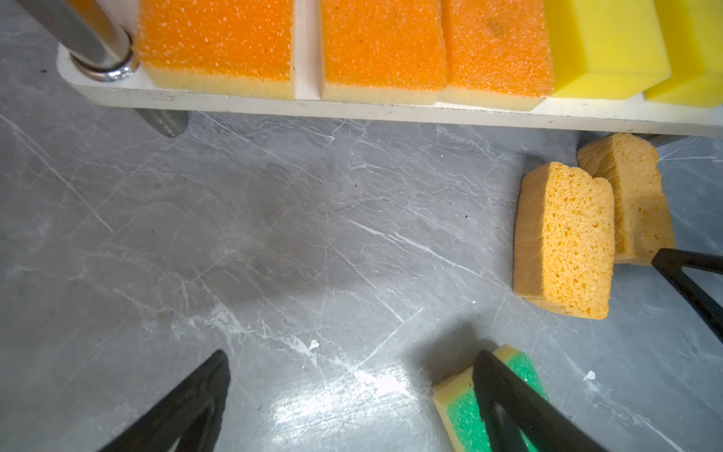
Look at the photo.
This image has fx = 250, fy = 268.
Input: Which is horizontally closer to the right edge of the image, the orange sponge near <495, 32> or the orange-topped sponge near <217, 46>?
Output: The orange sponge
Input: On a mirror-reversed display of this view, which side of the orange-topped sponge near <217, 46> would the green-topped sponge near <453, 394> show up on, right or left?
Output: Left
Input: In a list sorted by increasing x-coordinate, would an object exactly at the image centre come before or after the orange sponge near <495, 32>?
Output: Before
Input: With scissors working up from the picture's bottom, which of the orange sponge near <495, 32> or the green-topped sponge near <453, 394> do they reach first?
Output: The green-topped sponge
